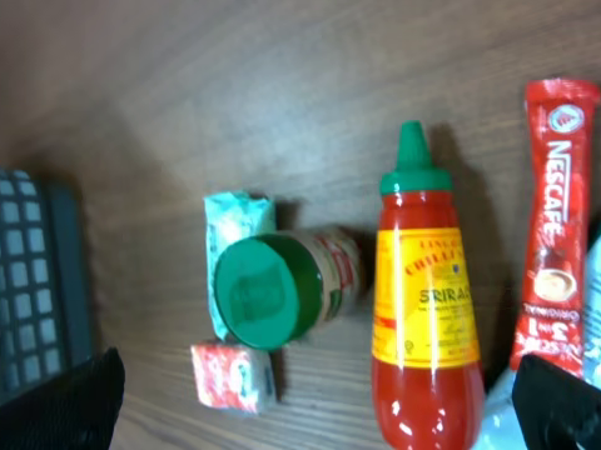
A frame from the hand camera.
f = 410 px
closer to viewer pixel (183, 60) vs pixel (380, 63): Pixel (380, 63).
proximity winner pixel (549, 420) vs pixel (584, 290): Pixel (549, 420).
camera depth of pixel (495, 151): 22.8cm.
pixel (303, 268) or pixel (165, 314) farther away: Pixel (165, 314).
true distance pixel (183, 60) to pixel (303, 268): 25.9cm.
